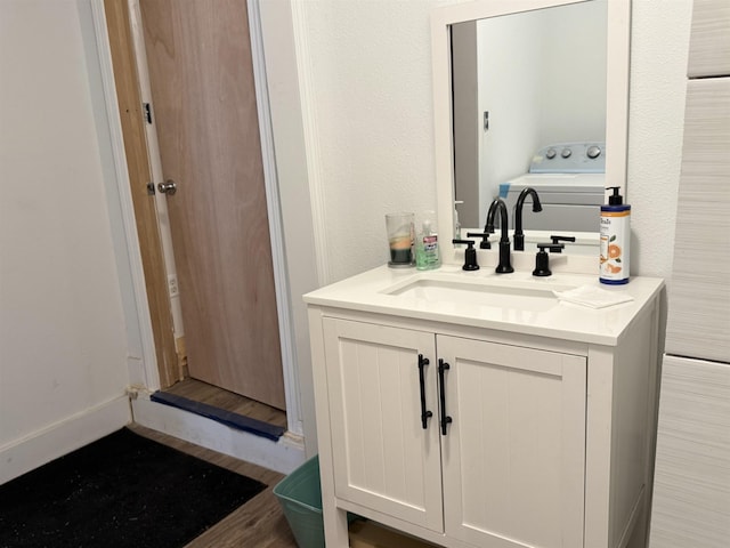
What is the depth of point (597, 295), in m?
1.451
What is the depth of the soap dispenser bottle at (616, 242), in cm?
153.0
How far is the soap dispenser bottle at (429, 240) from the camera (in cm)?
185.0
